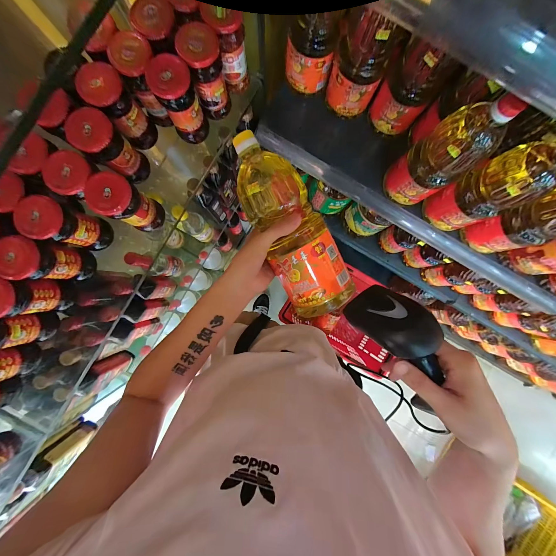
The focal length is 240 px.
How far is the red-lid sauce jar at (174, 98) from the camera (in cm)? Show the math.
Opposite edges: (157, 55), (201, 142)
True size ≈ 17.3 cm
Size in pixels = √((201 − 157)² + (142 − 55)²) = 97 px
Distance from the camera = focal length × true size / size in pixels = 240 × 17.3 / 97 = 42.8 cm
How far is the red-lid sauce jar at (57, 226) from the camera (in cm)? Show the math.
Opposite edges: (12, 213), (113, 232)
True size ≈ 17.6 cm
Size in pixels = √((113 − 12)² + (232 − 213)²) = 103 px
Distance from the camera = focal length × true size / size in pixels = 240 × 17.6 / 103 = 41.0 cm
